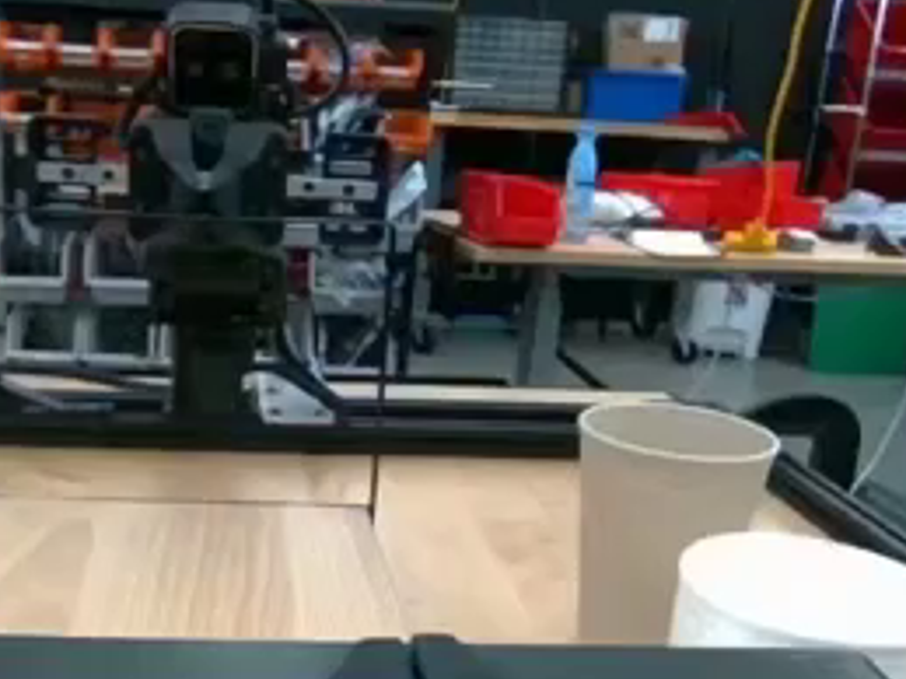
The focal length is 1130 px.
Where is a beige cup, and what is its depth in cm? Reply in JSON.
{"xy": [648, 470], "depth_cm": 45.5}
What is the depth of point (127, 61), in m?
2.211
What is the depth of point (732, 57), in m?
4.694
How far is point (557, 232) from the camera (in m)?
2.398
